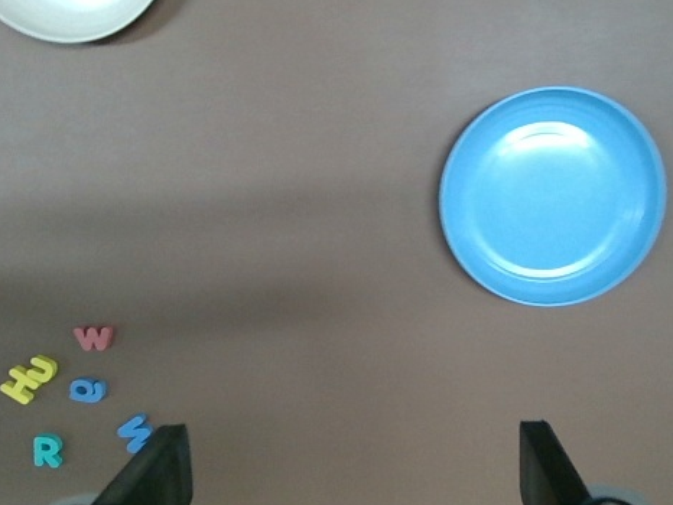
I need the offset from my fingertips to the blue plate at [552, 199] along my own left/right, up/down and forward/back axes. Give it in inches.
Answer:
6.3 to the right, 1.7 up, 14.0 forward
